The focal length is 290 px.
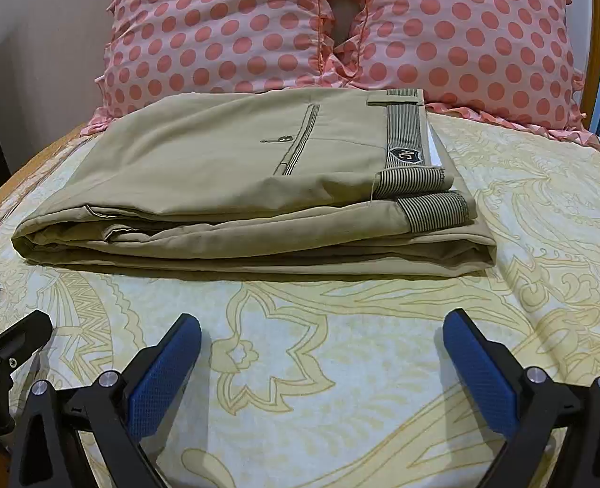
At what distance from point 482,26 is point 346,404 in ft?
1.499

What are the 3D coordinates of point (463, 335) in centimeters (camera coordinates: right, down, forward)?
(5.7, 3.3, 8.8)

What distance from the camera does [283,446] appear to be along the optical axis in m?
0.081

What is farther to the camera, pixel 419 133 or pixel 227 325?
pixel 419 133

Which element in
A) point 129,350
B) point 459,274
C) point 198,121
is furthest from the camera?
point 198,121

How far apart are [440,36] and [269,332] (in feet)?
1.359

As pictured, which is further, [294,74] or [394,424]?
[294,74]

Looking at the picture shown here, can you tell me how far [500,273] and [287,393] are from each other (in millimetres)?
119

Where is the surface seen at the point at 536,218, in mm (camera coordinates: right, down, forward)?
(166, -17, 156)

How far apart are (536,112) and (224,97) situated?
441 millimetres

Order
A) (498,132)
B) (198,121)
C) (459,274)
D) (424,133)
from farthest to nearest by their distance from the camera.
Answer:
1. (498,132)
2. (198,121)
3. (424,133)
4. (459,274)

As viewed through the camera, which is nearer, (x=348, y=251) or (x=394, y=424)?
(x=394, y=424)

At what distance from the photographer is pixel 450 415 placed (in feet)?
0.259

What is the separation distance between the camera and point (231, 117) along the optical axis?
255 mm

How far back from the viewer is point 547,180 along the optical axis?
7.69 inches

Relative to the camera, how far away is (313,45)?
0.365 metres

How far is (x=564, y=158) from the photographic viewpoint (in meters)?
0.234

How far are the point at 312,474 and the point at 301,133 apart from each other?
22.4 cm

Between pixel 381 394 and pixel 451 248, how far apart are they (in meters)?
0.083

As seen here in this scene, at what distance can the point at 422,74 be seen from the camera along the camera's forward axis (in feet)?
1.078

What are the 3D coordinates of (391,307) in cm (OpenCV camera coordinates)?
(3.9, 2.7, 11.9)

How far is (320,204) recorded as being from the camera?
138 mm

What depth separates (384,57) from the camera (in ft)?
1.120
